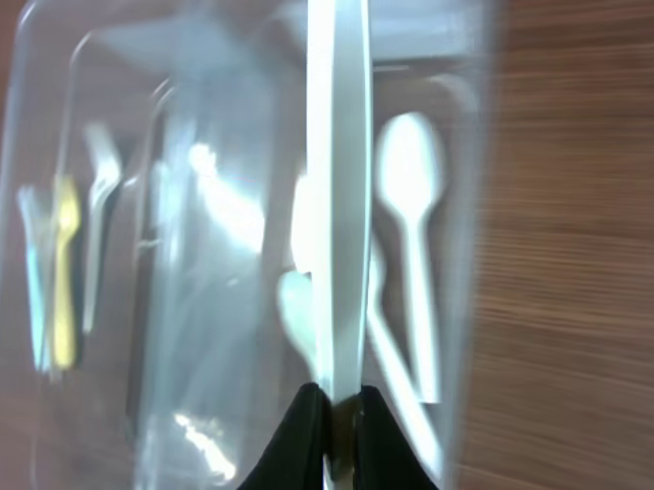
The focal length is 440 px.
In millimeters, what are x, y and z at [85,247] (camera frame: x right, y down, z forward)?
(-198, 2, 366)

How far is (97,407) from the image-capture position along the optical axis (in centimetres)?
35.4

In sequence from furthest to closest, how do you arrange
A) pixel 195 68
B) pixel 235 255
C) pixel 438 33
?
1. pixel 195 68
2. pixel 235 255
3. pixel 438 33

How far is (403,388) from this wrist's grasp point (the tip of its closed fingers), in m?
0.18

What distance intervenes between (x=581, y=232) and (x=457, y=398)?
4.45 inches

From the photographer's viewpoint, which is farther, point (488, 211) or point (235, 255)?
point (235, 255)

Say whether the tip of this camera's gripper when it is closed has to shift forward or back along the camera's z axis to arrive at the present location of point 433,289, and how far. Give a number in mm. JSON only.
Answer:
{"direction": "forward", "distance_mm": 161}

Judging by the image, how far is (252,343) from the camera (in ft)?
0.99

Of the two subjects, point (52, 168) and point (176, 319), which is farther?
point (52, 168)

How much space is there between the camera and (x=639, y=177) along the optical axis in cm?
21.8

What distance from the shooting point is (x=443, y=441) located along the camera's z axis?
24.9cm

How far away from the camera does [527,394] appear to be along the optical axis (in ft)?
0.77

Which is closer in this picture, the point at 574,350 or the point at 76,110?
the point at 574,350

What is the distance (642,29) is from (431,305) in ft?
0.60

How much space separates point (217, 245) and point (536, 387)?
0.723ft

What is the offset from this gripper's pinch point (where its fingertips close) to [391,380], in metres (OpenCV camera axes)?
(0.036, 0.046, 0.166)

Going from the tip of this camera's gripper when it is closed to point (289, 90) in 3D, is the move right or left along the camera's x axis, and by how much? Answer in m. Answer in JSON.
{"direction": "left", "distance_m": 0.027}

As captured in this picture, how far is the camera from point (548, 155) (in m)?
0.23

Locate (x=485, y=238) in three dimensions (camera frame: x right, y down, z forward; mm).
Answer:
(89, -4, 246)

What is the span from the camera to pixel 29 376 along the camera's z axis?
1.269ft

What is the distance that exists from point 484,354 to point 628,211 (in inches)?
4.14

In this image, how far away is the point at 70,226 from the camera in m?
0.37

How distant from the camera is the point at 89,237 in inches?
14.39

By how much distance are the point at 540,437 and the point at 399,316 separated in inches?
3.83

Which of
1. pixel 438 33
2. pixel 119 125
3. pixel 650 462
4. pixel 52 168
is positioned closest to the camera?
pixel 650 462

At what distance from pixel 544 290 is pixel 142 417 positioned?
295mm

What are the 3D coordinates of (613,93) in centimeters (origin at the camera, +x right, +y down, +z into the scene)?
(15.0, -7.9, 22.4)
